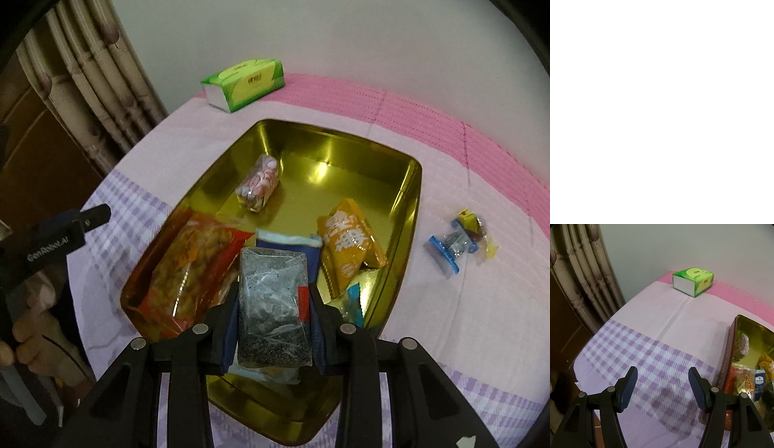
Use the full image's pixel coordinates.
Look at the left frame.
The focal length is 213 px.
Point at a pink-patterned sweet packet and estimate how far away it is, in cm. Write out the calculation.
Location: (259, 186)
Opposite edges: (247, 173), (272, 192)
Size in the image = √((272 − 247)² + (192 − 173)²) = 31 px
True size ≈ 2.9 cm
Distance = focal length × true size ÷ size in the image = 213 × 2.9 ÷ 31 = 19.9 cm
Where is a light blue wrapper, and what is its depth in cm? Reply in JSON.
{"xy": [352, 303], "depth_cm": 13.4}
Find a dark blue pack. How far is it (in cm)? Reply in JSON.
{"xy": [289, 242], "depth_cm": 16.9}
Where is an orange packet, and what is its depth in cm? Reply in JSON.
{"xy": [350, 246], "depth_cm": 14.0}
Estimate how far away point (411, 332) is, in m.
0.129
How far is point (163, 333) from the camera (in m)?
0.126
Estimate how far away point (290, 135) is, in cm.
21.2
